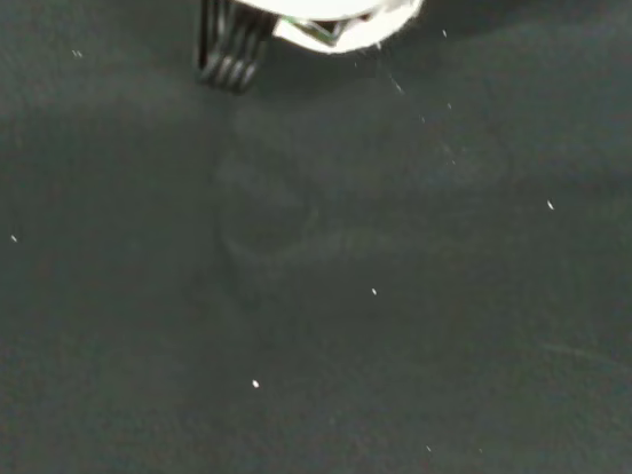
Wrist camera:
Quick one: depth of pixel (370,200)?
267 mm

Checking: how far is pixel (602,77) from my camera right now?
269 mm

Give the depth of pixel (275,405) relative to the camera.
256 mm

In this picture, how far from the camera is pixel (503,9)?
276 mm

Using depth, how far is pixel (529,36) from pixel (370,200)?
89 mm

